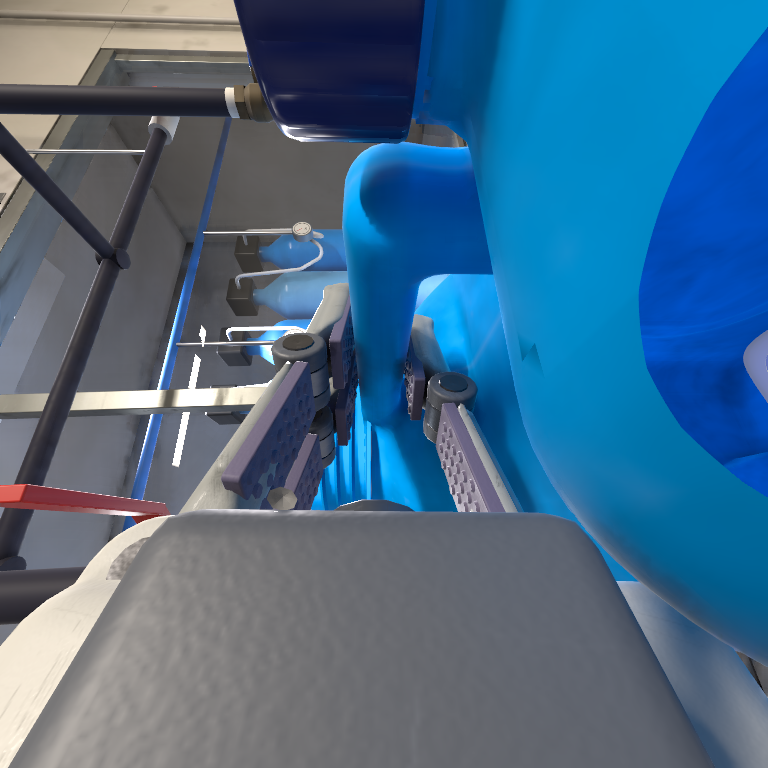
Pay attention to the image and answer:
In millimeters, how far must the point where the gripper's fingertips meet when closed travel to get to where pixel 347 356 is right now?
29

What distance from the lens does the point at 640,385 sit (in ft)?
0.053

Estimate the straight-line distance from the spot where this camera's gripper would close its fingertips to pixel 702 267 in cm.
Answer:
22.2

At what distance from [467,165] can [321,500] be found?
0.169 metres

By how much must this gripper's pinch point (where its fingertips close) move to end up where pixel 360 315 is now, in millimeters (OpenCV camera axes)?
(-5, -7, -42)

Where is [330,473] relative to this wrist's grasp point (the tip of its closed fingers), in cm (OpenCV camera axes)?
(-2.7, 6.0, 4.4)

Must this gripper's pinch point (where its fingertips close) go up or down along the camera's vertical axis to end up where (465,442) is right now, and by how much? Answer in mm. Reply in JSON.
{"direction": "down", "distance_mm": 27}

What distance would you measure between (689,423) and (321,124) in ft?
1.367

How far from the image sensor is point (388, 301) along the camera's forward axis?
0.270 feet

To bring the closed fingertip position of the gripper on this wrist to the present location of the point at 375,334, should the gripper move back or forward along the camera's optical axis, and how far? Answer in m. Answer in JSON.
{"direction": "back", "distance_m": 0.036}

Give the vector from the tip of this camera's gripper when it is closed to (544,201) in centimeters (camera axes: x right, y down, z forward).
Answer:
(1.3, -0.1, -10.8)

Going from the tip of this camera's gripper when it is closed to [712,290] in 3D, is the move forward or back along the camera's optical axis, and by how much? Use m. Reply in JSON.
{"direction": "forward", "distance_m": 0.093}

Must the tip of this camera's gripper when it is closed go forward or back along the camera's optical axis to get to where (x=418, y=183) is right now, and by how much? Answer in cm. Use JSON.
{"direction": "back", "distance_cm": 6.9}

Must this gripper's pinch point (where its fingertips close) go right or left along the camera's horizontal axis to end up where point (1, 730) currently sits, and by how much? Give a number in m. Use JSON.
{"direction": "left", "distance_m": 0.031}

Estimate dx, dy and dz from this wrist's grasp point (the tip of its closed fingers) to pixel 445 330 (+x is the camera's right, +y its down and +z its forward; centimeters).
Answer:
(3.2, -1.4, 2.9)

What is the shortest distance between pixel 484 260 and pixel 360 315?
3.5 centimetres

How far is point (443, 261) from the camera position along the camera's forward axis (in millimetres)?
70

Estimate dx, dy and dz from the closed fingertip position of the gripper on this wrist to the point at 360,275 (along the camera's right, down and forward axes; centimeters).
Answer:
(-0.4, -1.3, -5.7)

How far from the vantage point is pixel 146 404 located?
56.4 cm

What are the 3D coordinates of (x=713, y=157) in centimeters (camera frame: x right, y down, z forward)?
(14.6, -10.0, 14.6)
